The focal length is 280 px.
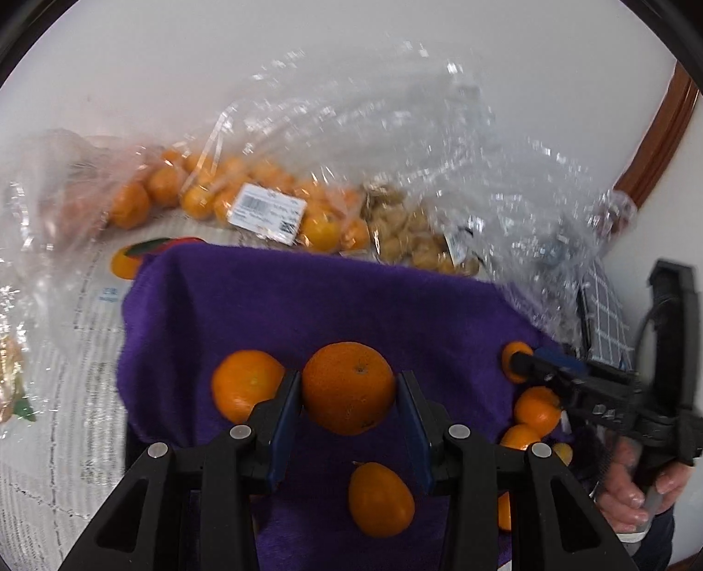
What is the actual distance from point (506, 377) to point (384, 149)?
0.234 meters

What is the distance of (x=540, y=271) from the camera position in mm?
254

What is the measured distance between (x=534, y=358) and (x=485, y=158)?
7.24 inches

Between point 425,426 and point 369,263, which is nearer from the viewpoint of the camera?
point 425,426

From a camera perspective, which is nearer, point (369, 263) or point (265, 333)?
point (265, 333)

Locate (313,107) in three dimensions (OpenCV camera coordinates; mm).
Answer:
(-33, -157, 214)

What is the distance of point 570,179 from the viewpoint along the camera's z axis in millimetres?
171

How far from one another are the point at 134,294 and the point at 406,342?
0.612 ft

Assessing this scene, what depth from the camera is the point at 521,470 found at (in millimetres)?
57

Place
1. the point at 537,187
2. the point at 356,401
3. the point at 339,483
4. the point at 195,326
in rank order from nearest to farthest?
1. the point at 356,401
2. the point at 339,483
3. the point at 195,326
4. the point at 537,187

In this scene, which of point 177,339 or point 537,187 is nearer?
point 177,339

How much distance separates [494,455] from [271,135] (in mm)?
256

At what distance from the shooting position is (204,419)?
0.402 feet

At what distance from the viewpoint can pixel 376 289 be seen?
0.200m

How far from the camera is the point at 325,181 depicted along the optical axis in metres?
0.235

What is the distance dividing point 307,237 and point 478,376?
0.574ft

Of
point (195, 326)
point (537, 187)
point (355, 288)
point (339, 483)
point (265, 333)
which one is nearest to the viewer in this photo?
point (339, 483)

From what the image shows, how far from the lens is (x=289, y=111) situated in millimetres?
210

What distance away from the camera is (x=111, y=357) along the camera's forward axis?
0.406 feet

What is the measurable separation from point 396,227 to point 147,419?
23.5 cm

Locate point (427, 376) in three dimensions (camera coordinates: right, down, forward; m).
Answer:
(0.055, 0.064, 0.189)

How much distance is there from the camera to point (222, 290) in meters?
0.160

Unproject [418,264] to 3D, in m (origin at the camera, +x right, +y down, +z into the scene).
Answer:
(0.059, -0.019, 0.249)
